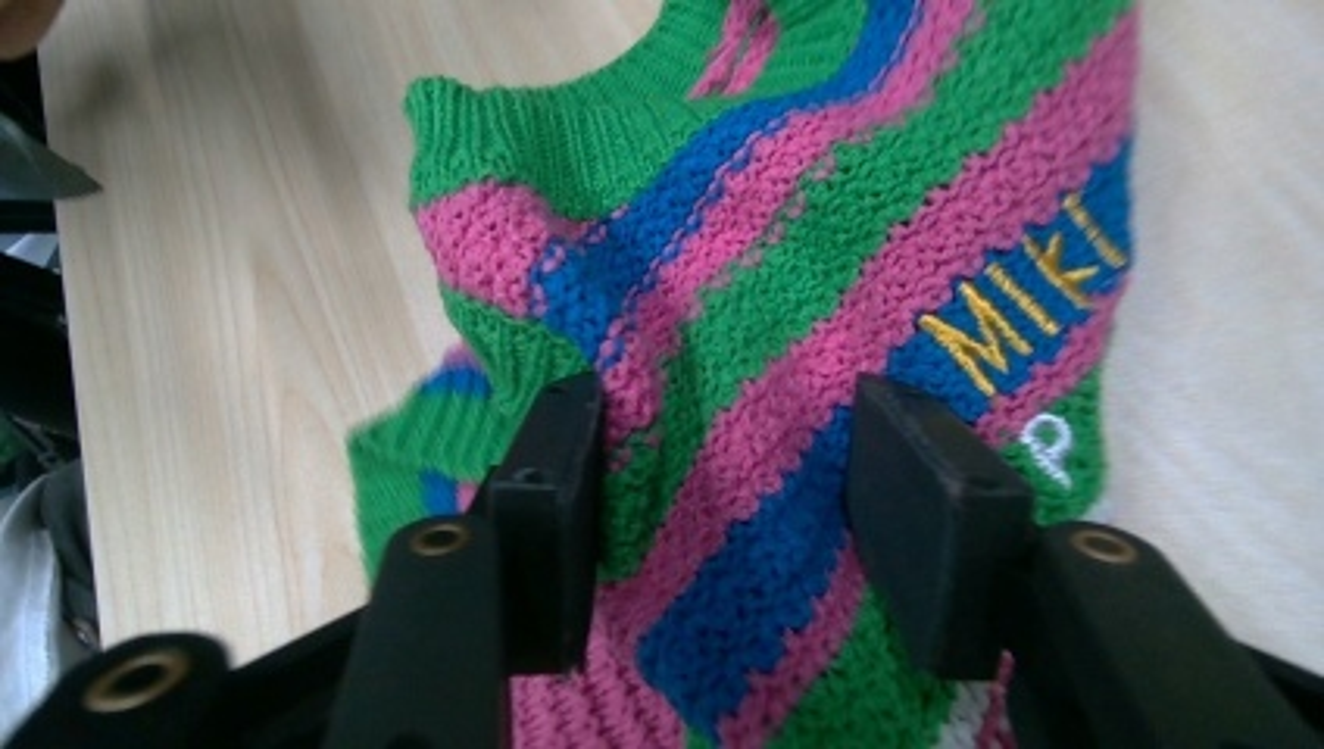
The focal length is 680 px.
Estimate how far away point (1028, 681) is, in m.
0.064
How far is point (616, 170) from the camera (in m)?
0.124
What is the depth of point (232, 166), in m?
0.202
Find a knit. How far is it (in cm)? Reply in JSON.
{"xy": [807, 204], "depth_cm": 10.1}
